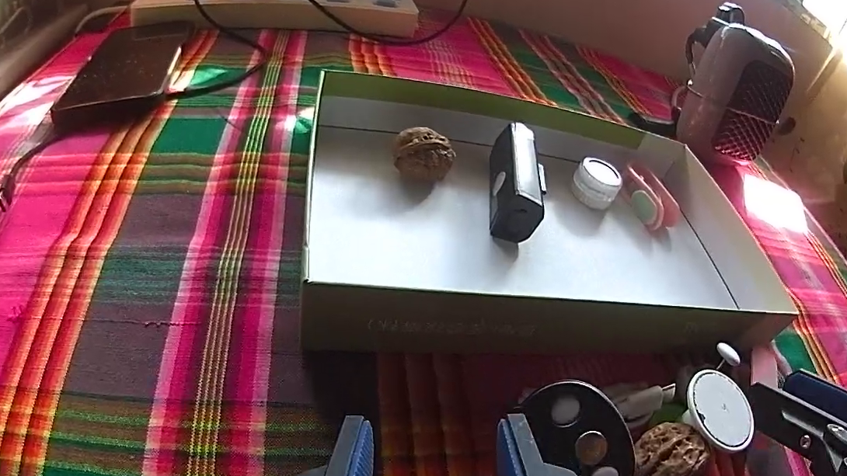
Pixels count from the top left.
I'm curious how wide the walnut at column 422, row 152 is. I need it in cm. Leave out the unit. 2.9
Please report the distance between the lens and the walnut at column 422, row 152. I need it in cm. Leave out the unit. 21.4
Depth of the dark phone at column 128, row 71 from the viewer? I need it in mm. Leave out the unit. 231
